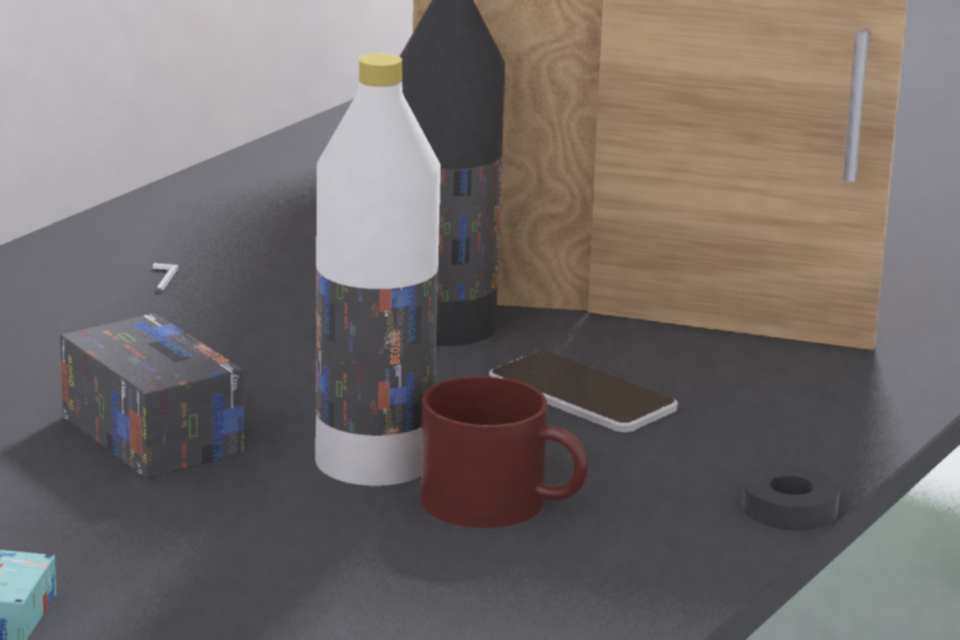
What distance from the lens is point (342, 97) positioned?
2.73 meters

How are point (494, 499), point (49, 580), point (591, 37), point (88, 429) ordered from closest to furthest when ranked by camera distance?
1. point (49, 580)
2. point (494, 499)
3. point (88, 429)
4. point (591, 37)

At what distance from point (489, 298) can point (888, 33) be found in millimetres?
392

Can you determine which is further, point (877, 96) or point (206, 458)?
point (877, 96)

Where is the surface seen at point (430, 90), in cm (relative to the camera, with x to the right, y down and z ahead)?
(-4.0, -18.4, 202.9)

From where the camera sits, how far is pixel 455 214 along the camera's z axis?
6.778ft

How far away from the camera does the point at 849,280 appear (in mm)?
2105

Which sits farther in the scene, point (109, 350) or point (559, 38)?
point (559, 38)

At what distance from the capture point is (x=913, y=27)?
3082 millimetres

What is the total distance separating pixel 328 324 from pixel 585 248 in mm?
402

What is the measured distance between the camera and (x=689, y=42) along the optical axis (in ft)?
6.79

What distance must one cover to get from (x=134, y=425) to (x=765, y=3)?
2.015ft

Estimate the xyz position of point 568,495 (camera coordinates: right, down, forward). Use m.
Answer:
(0.063, 0.125, 1.803)

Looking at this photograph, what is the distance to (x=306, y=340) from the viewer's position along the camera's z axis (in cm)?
211.1

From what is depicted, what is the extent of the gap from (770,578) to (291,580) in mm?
328

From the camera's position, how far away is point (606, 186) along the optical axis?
7.003 feet

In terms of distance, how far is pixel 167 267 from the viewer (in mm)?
2247
